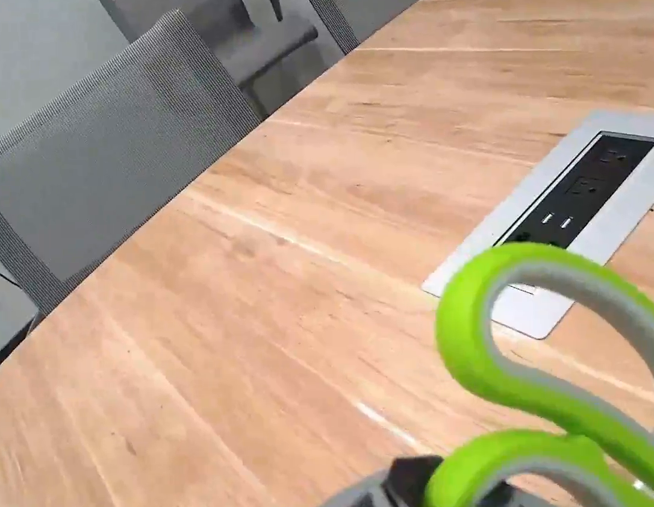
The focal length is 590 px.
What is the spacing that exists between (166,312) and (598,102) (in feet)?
1.538

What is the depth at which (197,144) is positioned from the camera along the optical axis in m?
0.983

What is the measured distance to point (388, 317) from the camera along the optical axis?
1.448ft

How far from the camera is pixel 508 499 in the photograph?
91mm

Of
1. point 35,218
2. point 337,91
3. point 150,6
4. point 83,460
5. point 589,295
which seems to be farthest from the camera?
point 150,6

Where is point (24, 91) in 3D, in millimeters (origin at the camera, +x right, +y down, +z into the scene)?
(-1099, -588, 2222)

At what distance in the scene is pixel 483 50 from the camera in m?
0.729

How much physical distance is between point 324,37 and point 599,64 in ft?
6.171

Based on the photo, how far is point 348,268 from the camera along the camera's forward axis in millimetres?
514

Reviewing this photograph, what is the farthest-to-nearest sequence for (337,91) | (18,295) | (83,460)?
(18,295) → (337,91) → (83,460)

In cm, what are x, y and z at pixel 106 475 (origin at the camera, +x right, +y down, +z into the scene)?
(-18.0, 17.4, 47.0)

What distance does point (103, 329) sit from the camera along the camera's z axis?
0.655 m

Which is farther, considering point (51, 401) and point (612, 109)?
point (51, 401)

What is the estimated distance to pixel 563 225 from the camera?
0.419 metres

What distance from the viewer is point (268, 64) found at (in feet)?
6.942

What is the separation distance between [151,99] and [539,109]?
62.6cm

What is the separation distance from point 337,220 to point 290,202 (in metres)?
0.096

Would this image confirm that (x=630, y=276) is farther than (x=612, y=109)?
No

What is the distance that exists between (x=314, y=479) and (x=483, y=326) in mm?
297

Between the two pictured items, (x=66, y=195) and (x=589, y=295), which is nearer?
(x=589, y=295)

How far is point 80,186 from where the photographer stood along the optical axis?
0.964m

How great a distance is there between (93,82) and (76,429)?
584 mm

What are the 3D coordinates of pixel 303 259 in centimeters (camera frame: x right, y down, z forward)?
(-2.4, 0.4, 56.0)
